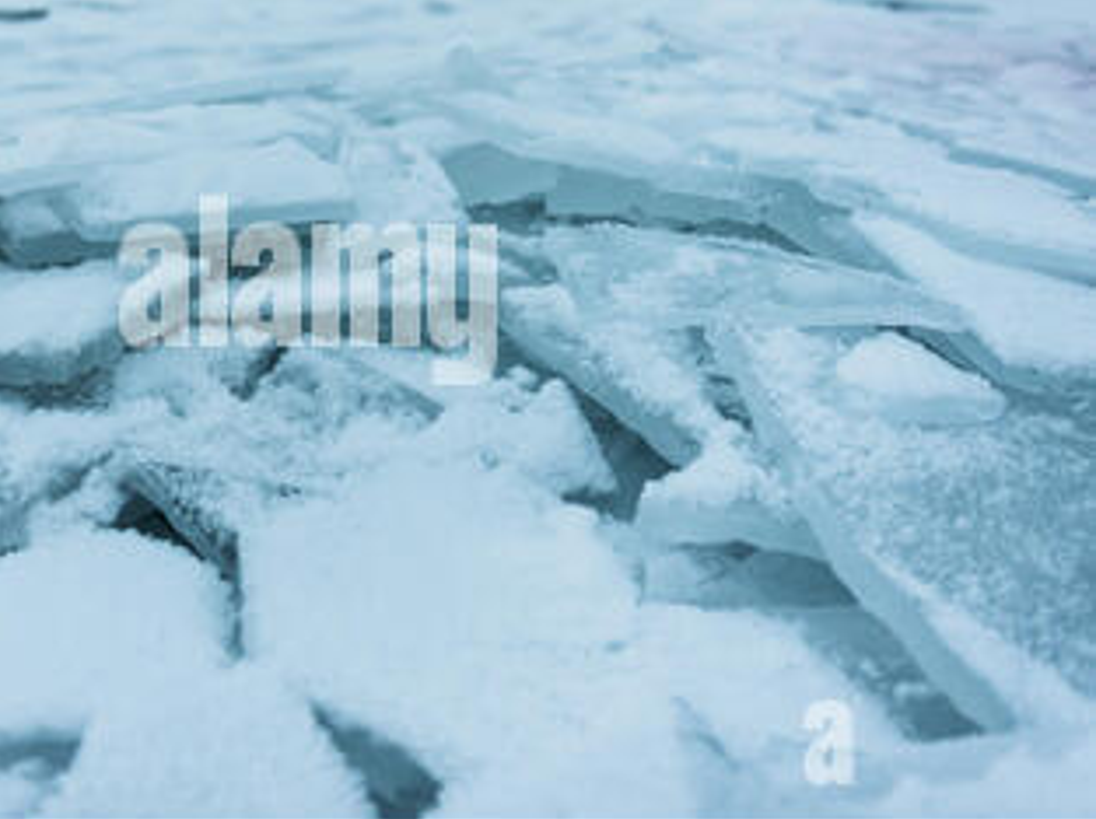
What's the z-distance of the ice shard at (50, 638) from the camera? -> Close to 1.31 m.
